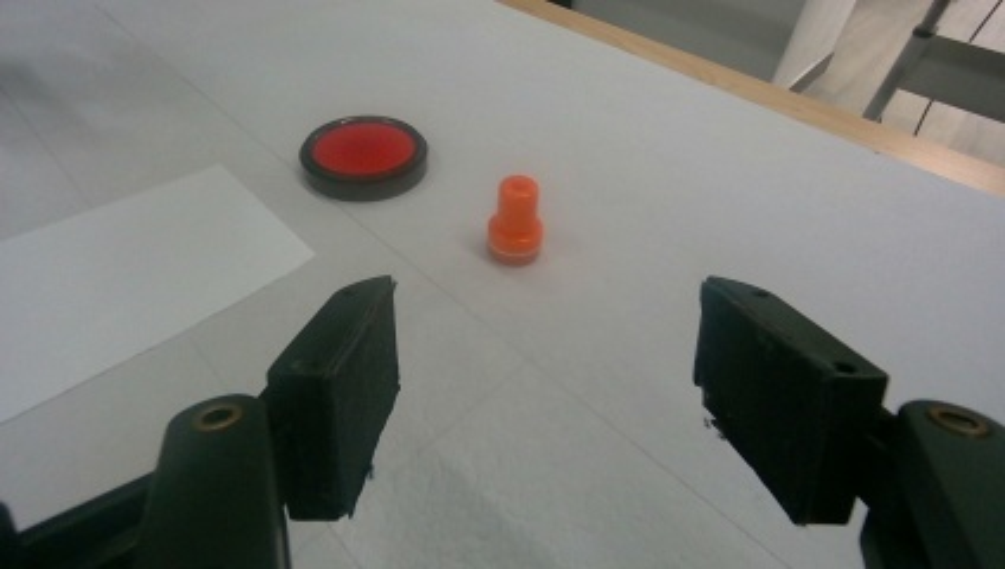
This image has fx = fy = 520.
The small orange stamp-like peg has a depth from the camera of 0.230 m.
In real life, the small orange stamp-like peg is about 0.040 m long.
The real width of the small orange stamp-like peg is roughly 0.024 m.
